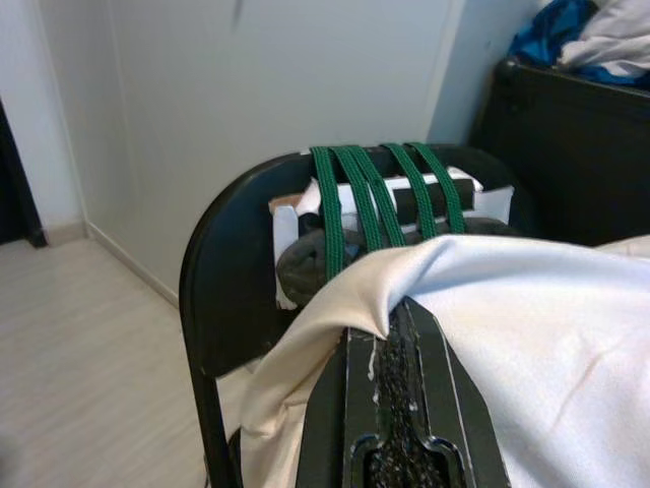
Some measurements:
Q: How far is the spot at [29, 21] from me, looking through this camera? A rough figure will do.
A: The spot at [29, 21] sits about 95 centimetres away.
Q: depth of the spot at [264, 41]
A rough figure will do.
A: Estimated at 60 centimetres.
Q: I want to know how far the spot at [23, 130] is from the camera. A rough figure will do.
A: The depth is 104 centimetres.
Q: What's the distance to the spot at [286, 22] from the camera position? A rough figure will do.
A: 57 centimetres or so.
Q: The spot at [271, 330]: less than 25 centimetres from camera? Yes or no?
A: No.
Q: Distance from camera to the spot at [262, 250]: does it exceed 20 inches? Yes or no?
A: No.
